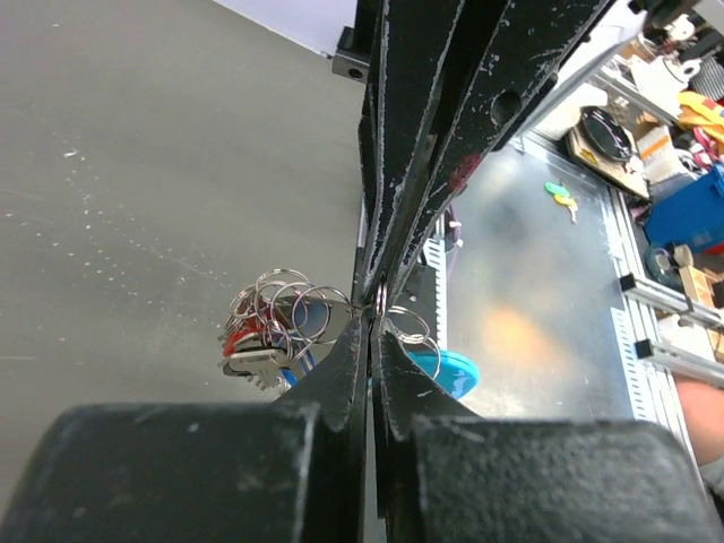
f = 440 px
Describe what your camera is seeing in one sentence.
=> Dark gripper fingers and a scuffed black two-armed tool meet at a cluster of metal rings above a grey surface, with a cluttered area off to the right.
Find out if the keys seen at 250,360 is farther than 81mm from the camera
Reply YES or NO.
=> YES
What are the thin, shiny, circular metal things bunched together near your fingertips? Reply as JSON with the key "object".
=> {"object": "metal rings"}
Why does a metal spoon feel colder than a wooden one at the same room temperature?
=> Metal conducts heat away from your hand faster than wood does.
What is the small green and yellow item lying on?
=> The grey table surface
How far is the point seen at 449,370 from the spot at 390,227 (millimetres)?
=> 81mm
